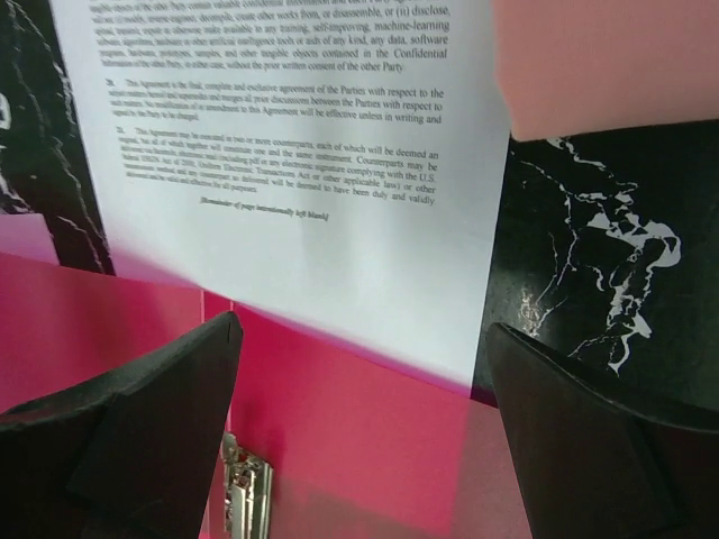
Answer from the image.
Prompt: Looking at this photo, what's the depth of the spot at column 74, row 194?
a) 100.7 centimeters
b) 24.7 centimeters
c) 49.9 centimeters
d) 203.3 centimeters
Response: b

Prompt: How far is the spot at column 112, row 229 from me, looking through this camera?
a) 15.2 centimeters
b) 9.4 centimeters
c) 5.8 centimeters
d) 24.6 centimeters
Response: d

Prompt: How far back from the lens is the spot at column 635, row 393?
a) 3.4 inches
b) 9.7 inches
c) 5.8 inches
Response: a

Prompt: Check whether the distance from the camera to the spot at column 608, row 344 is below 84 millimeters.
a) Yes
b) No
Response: b

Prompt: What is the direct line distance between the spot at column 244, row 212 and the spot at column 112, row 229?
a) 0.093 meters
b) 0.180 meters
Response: a

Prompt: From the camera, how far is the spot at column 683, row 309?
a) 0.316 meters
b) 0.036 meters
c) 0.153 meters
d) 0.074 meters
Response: c

